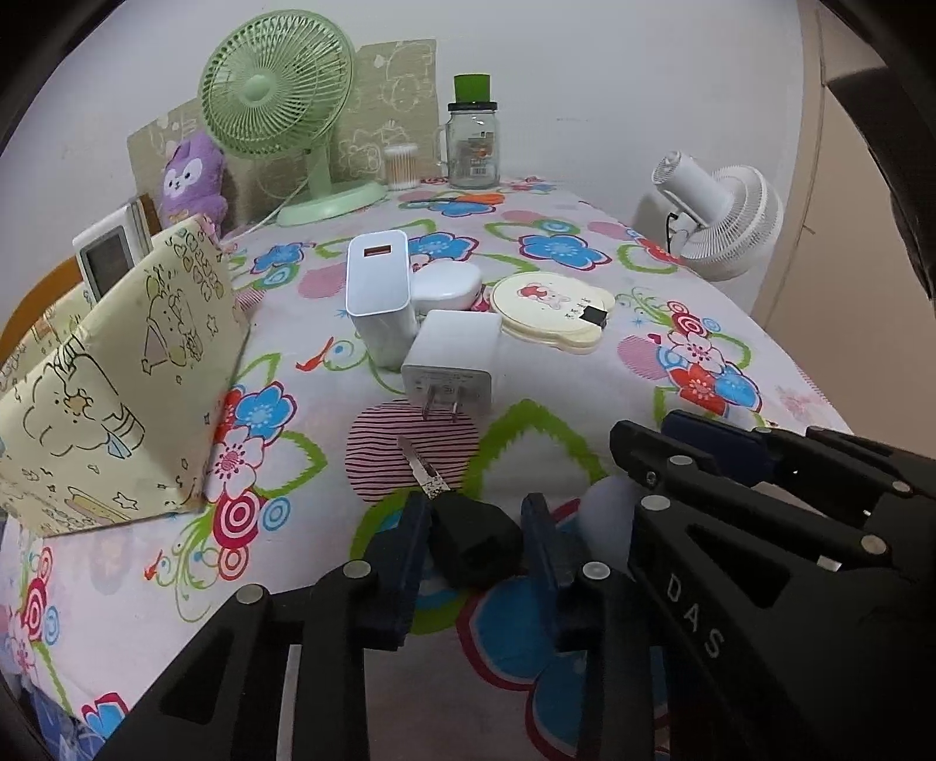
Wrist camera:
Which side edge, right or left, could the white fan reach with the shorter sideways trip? Right.
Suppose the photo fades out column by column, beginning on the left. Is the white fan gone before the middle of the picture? No.
